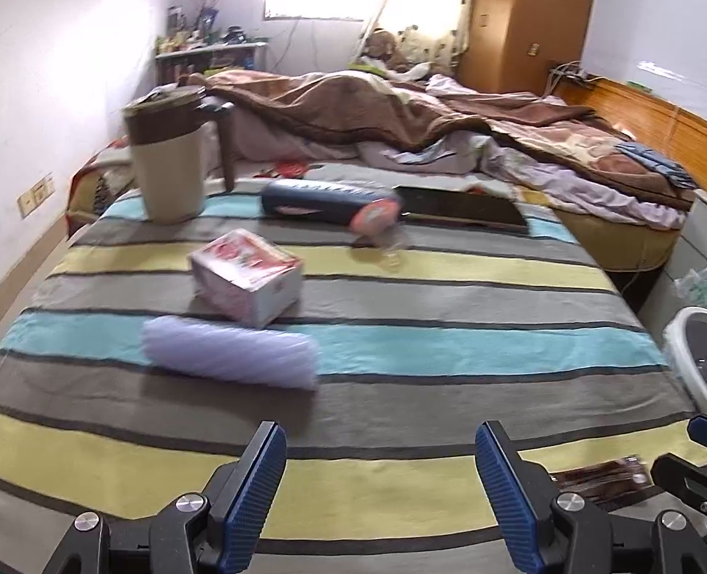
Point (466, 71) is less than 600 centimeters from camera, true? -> yes
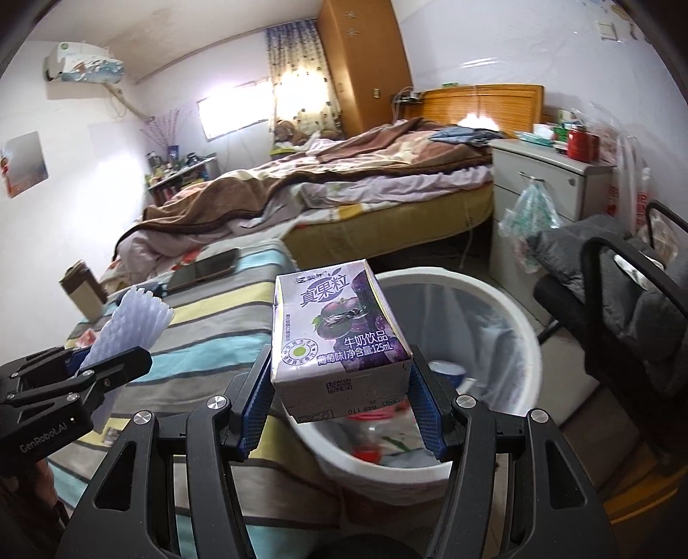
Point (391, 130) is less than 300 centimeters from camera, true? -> yes
